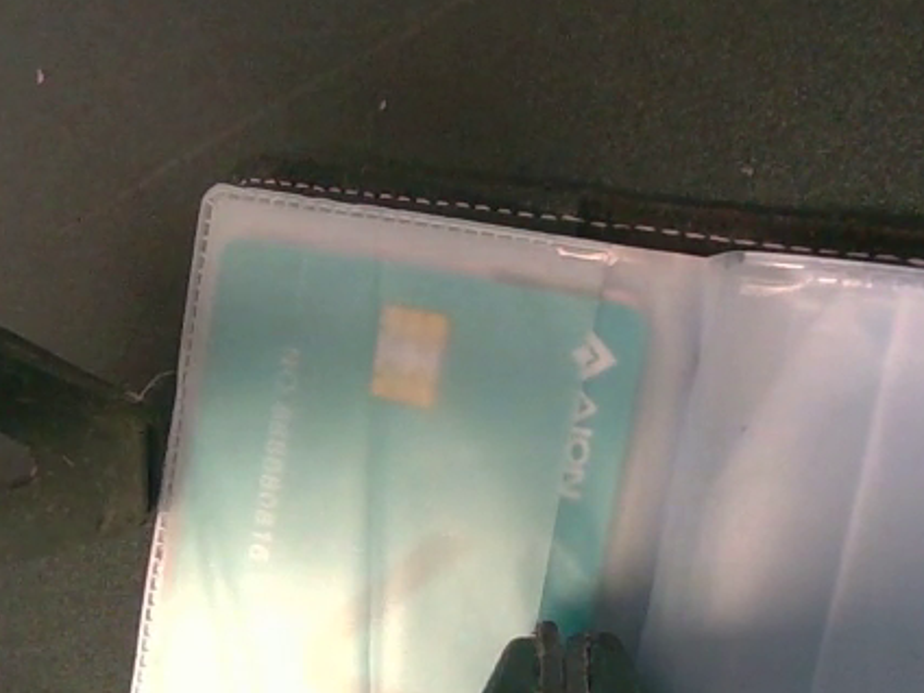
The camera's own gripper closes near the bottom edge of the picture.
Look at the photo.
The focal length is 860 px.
How far is the fingertip position from the teal credit card at 404,436?
Answer: 0.033 meters
